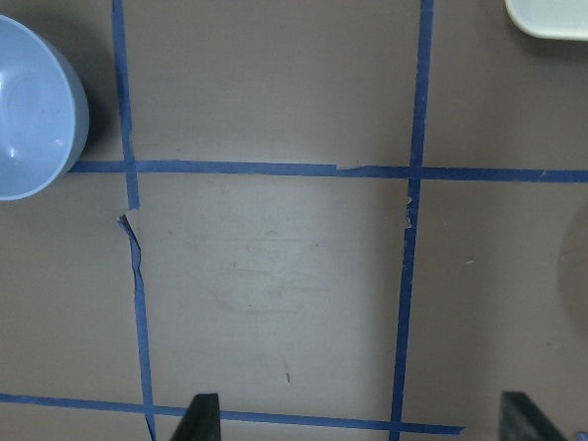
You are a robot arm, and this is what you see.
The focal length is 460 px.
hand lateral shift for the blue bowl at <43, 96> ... Left: 0.241m
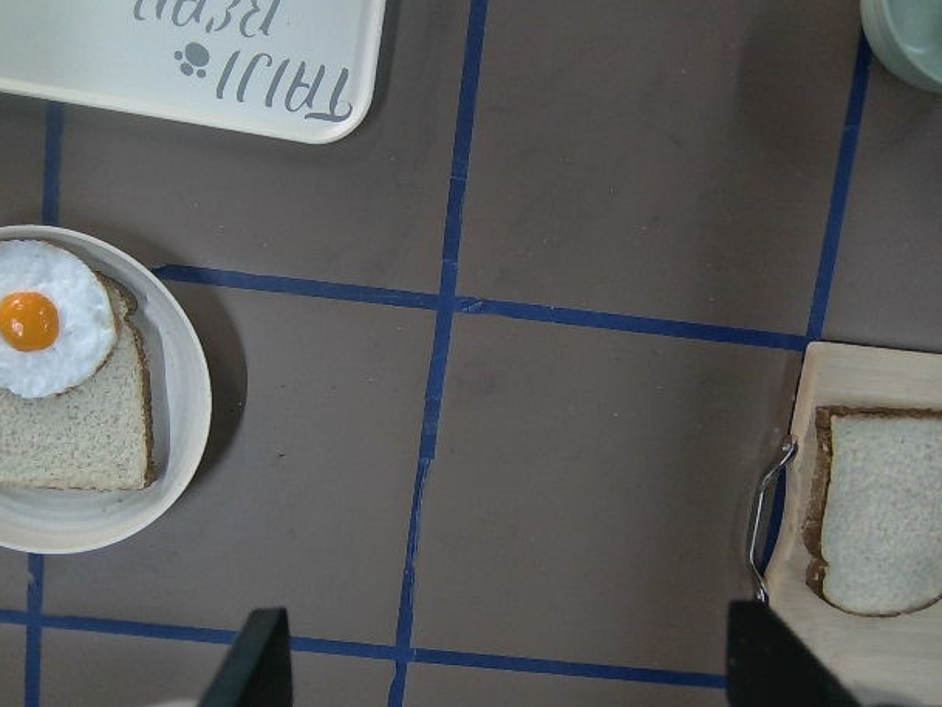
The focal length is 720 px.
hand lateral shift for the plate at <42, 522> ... Left: 0.271m
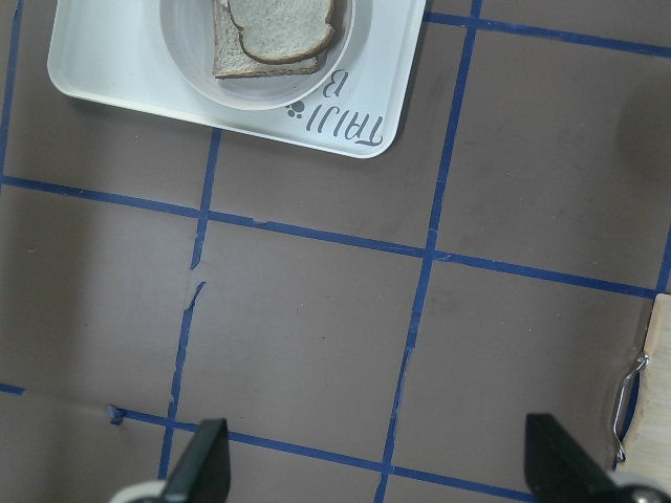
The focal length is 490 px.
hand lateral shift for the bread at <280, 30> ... Left: 0.068m
